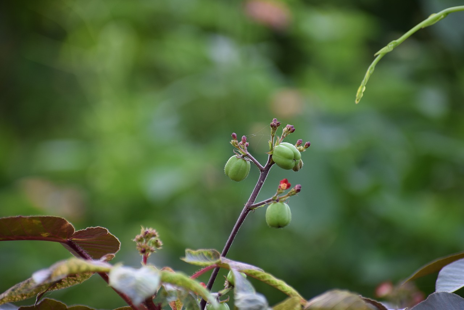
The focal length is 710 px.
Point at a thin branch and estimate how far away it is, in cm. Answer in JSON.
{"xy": [203, 271], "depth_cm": 32.1}
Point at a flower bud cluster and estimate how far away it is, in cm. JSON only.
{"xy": [147, 242], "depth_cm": 31.1}
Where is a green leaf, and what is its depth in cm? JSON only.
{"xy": [69, 269], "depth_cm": 26.9}
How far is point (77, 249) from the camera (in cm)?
32.1
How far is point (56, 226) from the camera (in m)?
0.307
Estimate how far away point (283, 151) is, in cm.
31.5
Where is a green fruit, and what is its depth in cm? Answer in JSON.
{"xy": [286, 156], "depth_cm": 31.4}
